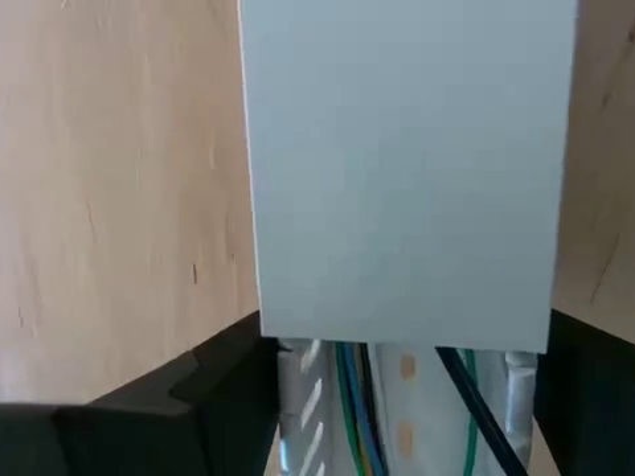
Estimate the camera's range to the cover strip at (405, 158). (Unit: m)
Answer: Its depth is about 0.066 meters.
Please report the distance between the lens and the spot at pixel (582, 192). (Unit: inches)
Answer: Roughly 4.6 inches.
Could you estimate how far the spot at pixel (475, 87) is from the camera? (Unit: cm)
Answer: 6.2 centimeters.
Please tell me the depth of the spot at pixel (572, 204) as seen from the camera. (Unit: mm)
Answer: About 119 millimeters.
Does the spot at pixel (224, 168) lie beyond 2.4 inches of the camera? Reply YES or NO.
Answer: YES.
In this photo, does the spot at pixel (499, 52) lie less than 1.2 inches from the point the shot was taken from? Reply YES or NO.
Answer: NO.
